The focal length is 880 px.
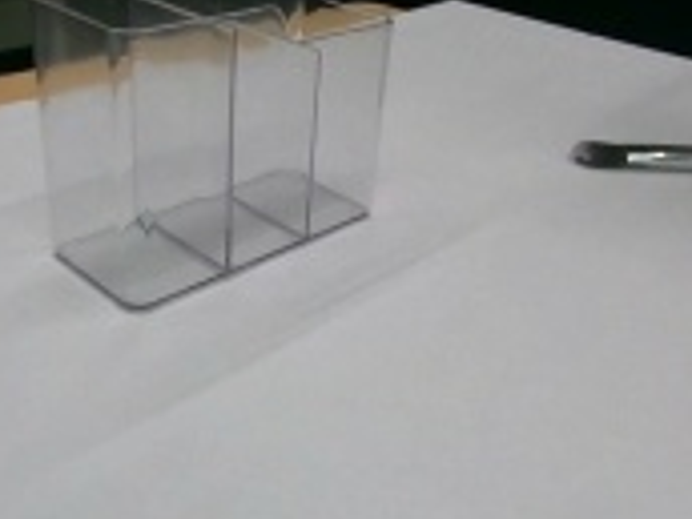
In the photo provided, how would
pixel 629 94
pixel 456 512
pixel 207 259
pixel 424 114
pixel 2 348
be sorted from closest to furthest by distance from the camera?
pixel 456 512 < pixel 2 348 < pixel 207 259 < pixel 424 114 < pixel 629 94

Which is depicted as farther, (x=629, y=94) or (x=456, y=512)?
(x=629, y=94)

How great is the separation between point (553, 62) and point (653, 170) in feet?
0.66

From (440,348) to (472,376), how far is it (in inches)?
0.73

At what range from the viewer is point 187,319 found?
1.008ft

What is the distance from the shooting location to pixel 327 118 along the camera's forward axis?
1.104 ft

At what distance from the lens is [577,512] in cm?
24.0

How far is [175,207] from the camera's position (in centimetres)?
30.1

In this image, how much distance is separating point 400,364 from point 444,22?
1.605 ft

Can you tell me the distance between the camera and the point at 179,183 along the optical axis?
11.71 inches

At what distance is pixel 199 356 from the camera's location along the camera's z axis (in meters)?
0.29

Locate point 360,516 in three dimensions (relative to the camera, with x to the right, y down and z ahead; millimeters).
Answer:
(3, 68, 232)

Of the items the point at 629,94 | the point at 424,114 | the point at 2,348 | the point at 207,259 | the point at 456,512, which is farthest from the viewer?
the point at 629,94

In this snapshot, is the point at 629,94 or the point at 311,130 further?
the point at 629,94

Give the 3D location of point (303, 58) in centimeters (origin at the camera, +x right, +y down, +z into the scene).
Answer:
(-1.6, -7.2, 31.1)

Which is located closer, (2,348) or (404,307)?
(2,348)

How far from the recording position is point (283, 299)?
1.059 ft

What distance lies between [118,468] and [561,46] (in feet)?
1.78

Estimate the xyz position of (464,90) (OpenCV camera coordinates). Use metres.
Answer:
(0.075, -0.109, 0.564)

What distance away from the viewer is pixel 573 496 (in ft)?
0.81

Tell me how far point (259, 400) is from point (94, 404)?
0.05 meters

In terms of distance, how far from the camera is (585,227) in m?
0.40

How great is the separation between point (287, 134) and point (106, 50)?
0.253ft
